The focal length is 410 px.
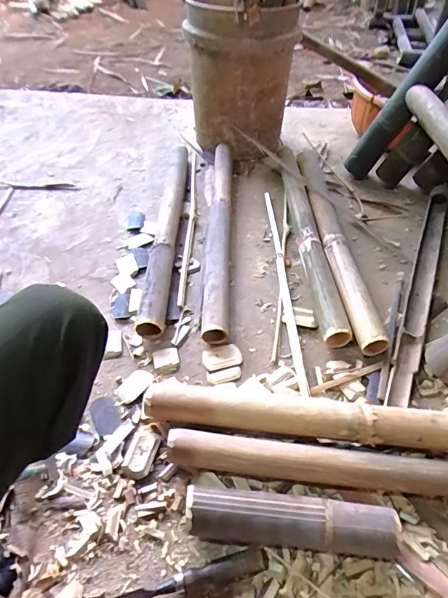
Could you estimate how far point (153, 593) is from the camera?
1.600 ft

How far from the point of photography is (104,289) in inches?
33.06

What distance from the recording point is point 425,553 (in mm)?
520

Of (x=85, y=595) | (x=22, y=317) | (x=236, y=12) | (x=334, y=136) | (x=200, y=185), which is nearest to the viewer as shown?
(x=22, y=317)

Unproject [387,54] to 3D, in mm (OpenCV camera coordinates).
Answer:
(852, -1273, 2122)

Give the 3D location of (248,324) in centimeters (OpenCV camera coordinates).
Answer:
(4.7, 4.9, 77.7)

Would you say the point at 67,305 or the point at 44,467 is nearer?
the point at 67,305

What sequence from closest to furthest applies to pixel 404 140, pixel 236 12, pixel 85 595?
pixel 85 595 < pixel 236 12 < pixel 404 140

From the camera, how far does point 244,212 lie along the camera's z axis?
3.303ft

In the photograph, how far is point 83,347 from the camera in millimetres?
386

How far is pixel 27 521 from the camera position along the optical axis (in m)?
0.533

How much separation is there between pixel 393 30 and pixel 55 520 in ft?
8.959

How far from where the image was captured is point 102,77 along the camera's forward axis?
2.004 meters

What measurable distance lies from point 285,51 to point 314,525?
0.990 meters

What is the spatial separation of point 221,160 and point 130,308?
0.526 metres

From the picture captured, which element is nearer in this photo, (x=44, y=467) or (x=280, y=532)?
(x=280, y=532)

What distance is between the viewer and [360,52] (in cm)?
217.1

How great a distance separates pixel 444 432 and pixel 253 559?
30.4cm

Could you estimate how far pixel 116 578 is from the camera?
1.662 feet

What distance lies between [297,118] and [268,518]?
1235 mm

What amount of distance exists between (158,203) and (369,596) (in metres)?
0.860

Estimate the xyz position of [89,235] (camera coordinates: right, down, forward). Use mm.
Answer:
(-317, -149, 955)

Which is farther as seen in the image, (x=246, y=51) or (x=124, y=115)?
(x=124, y=115)
